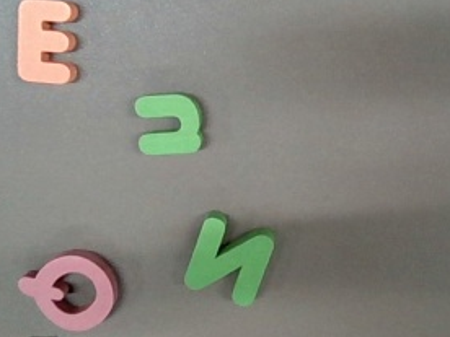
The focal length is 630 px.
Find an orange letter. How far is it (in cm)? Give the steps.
Pixel: (38, 13)
Endpoints: (48, 0), (48, 83)
Apparent size = 83 − 0 = 83 px
Real size ≈ 3.1 cm
Depth = focal length × real size / apparent size = 630 × 3.1 / 83 = 23.5 cm
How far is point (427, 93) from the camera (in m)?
0.25
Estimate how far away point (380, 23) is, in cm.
24.3
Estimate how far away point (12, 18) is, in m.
0.24
